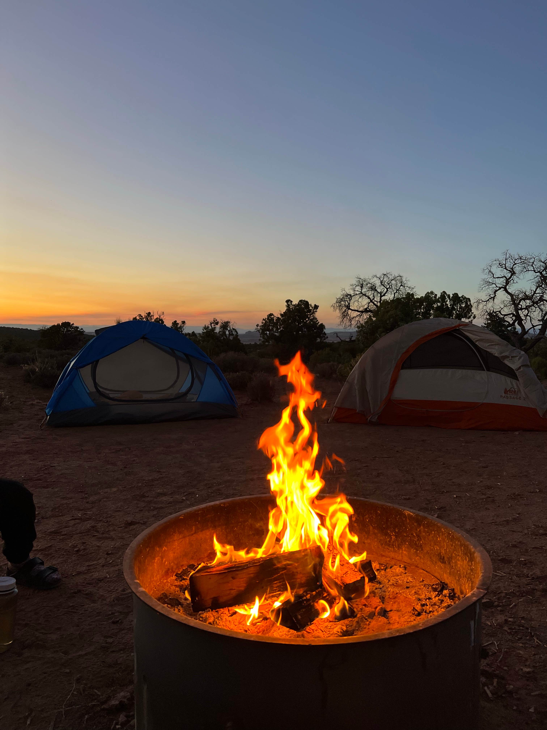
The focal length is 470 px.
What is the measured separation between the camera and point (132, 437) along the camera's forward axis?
7.59 metres

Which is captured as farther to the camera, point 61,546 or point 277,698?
point 61,546

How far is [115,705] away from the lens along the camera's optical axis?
217 cm

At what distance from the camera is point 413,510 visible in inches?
101

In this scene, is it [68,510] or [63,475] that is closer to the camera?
[68,510]

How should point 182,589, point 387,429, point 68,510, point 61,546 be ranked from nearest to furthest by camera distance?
point 182,589, point 61,546, point 68,510, point 387,429

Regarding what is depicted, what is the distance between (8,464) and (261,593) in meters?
5.13

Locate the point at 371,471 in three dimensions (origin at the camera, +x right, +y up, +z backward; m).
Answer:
(1.21, -1.31, -5.81)

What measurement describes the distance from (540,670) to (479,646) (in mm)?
1056

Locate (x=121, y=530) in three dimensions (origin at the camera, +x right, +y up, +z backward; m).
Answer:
(-1.31, -1.43, -4.07)

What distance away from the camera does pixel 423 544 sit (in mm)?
2467

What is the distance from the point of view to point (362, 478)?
18.1 feet

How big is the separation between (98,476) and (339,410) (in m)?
4.41

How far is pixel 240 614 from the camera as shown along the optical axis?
214 cm

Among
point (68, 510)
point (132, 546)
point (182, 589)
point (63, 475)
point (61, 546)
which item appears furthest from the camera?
point (63, 475)

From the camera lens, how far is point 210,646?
145 cm

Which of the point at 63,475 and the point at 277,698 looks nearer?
the point at 277,698

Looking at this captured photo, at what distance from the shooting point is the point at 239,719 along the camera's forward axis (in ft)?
4.79

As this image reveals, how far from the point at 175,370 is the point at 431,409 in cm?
476

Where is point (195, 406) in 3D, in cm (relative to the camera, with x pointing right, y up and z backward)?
(-148, -79, -889)

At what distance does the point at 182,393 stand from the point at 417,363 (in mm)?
4336

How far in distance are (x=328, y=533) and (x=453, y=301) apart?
19826 millimetres

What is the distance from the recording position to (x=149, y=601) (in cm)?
159
